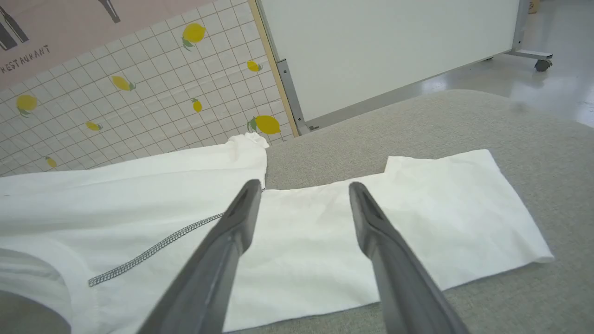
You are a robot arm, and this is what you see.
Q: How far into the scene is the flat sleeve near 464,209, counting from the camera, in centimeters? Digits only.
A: 19.6
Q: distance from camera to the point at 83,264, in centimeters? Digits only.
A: 21.0
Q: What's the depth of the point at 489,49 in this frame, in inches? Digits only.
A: 41.6
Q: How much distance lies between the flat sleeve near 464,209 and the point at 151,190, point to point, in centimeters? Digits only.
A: 30.9
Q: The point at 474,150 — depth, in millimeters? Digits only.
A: 260
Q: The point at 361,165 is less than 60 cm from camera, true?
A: yep
